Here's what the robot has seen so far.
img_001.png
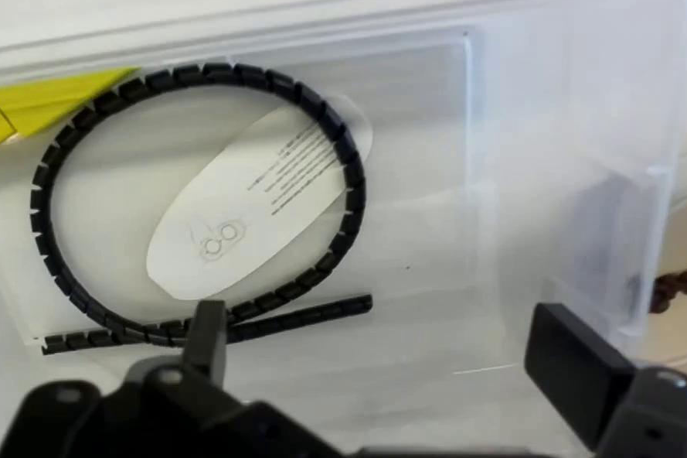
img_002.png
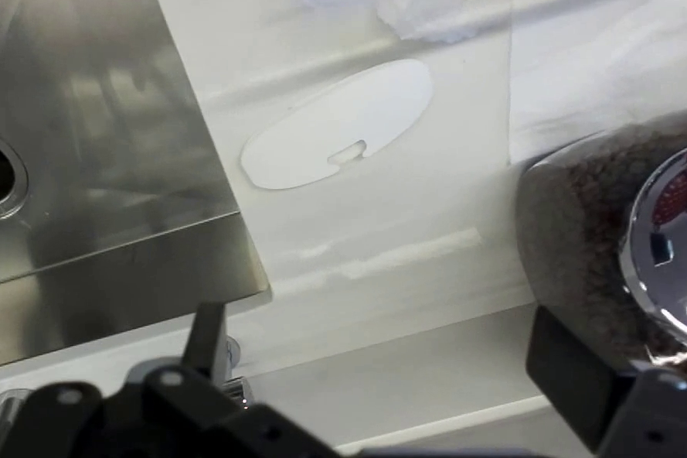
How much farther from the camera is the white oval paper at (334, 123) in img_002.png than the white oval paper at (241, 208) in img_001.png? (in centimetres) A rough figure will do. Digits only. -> 10
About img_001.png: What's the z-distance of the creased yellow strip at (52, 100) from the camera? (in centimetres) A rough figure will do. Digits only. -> 25
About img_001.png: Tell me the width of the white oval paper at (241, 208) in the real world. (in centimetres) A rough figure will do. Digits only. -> 6
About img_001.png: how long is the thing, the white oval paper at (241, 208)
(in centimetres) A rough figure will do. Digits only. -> 13
